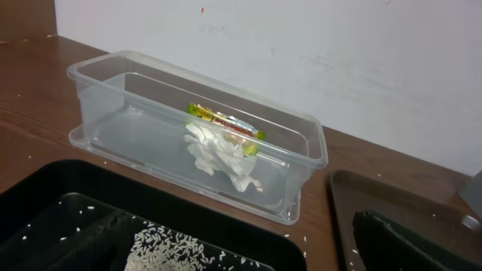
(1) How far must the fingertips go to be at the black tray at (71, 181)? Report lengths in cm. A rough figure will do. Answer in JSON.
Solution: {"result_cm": 24}
